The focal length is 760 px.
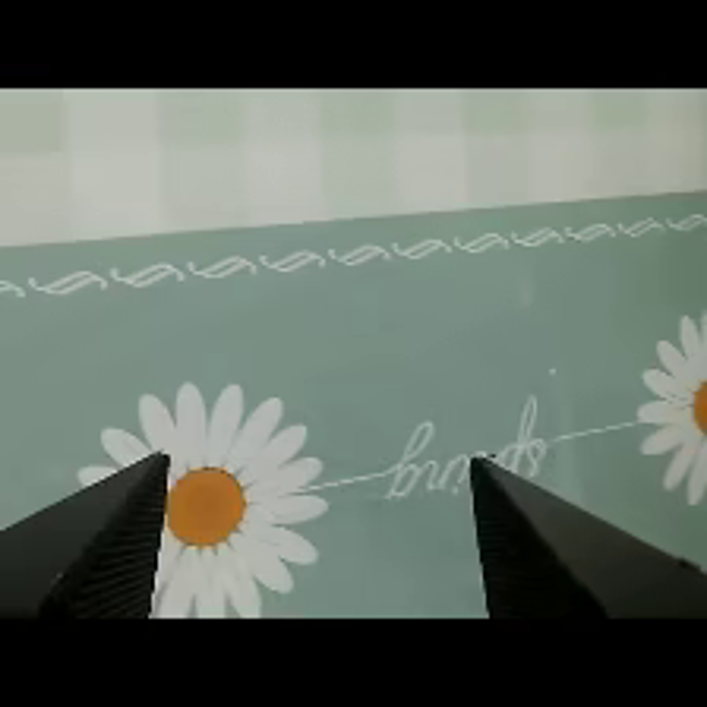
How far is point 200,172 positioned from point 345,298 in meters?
0.092

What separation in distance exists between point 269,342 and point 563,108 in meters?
0.205

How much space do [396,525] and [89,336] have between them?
0.585ft

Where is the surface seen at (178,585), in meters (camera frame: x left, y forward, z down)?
(0.071, 0.354, 0.103)

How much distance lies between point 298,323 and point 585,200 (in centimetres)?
17.8

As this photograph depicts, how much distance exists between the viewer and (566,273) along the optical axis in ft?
1.367

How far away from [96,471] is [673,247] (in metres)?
0.340

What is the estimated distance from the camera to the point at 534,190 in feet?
1.336

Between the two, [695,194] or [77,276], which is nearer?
[77,276]

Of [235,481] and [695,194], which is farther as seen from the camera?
[695,194]

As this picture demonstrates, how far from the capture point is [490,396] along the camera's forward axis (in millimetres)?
406

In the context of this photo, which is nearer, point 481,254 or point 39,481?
point 39,481

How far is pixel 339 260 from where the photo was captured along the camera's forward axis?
374mm

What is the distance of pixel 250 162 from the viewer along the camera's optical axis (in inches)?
14.05

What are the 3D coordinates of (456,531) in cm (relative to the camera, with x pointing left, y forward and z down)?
(-6.7, 40.2, 8.8)

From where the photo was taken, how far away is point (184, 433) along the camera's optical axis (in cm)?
35.3

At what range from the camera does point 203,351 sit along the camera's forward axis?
0.355 m

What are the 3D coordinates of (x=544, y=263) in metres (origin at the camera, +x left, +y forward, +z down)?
(-0.117, 0.412, -0.056)

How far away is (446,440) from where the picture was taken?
1.307ft

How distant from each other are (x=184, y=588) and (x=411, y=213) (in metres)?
0.215

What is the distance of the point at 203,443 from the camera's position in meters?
0.356
